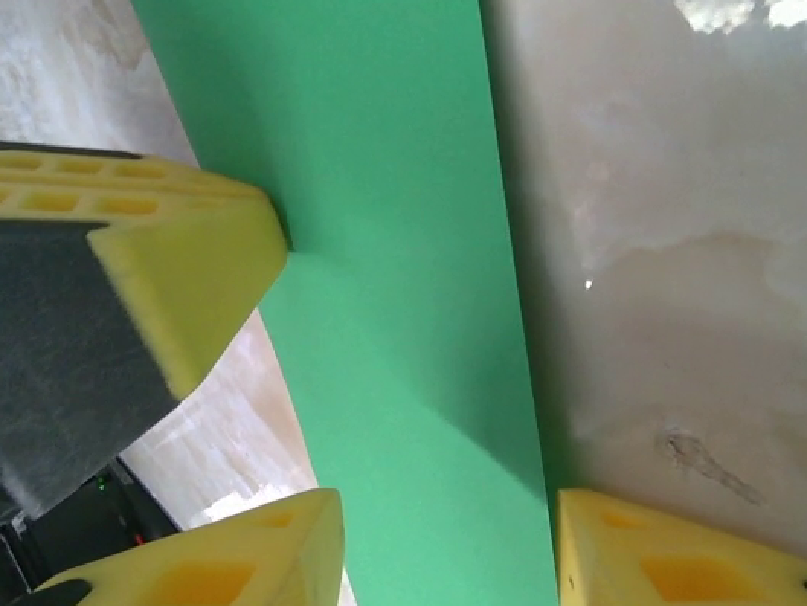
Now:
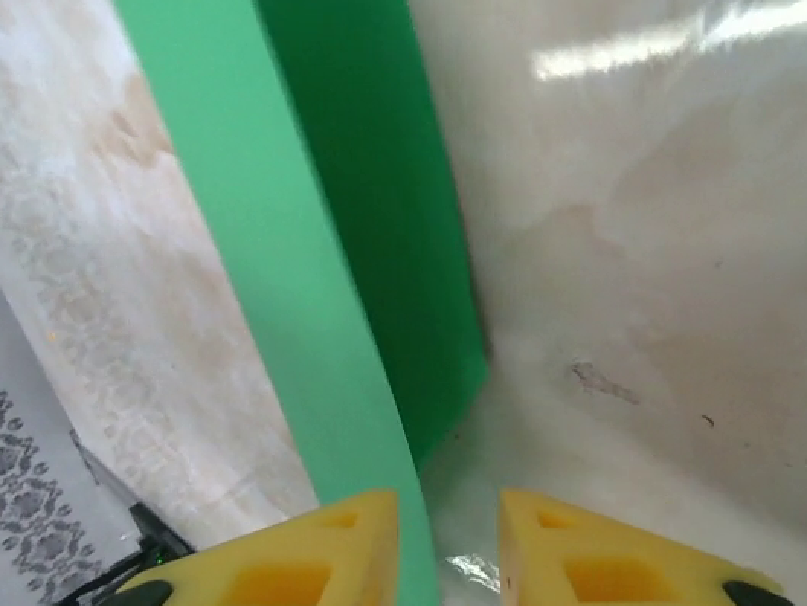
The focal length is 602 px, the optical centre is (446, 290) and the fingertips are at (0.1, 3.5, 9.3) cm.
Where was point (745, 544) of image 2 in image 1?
out of view
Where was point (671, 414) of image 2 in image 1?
[806, 530]
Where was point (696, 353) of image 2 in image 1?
out of view
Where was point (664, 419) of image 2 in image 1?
[791, 532]
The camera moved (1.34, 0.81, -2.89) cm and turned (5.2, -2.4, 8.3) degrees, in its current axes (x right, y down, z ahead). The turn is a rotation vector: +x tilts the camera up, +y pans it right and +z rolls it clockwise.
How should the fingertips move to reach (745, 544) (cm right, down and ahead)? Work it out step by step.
Same point in image 1: out of view, so can't triangulate
Depth by eye ≈ 9.4 cm
Right of the camera = (x - centre x) * depth / focal length = (745 - 446) * 9.4 / 602 = 4.7 cm
Down from the camera = (y - centre y) * depth / focal length = (544 - 290) * 9.4 / 602 = 4.0 cm
Offset = (right, down, depth) - fingertips = (4.7, 4.0, 9.4) - (0.1, 3.5, 9.3) = (4.6, 0.5, 0.1) cm
Between the fingers? maybe
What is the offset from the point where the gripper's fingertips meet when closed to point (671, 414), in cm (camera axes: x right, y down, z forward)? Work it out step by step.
Same point in image 1: (806, 530)
Lens distortion: small
Without the rotation = (806, 530) rotated by (-5.2, 2.4, -8.3) degrees = (893, 542)
Disparity in x = 893 - 671 = 222 px
Pixels from centre = 893 - 446 = 447 px
Depth = (focal length * move right - pixels from centre * move ahead) / disparity = (602 * 1.34 - 447 * (-2.89)) / 222 = (806.68 - (-1291.83)) / 222 = 2098.51 / 222 = 9.5 cm
Right of the camera = (x - centre x) * depth / focal length = (671 - 446) * 9.5 / 602 = 3.6 cm
Down from the camera = (y - centre y) * depth / focal length = (414 - 290) * 9.5 / 602 = 2.0 cm
Offset = (right, down, depth) - fingertips = (3.6, 2.0, 9.5) - (0.1, 3.5, 9.3) = (3.5, -1.5, 0.2) cm
Between the fingers? maybe
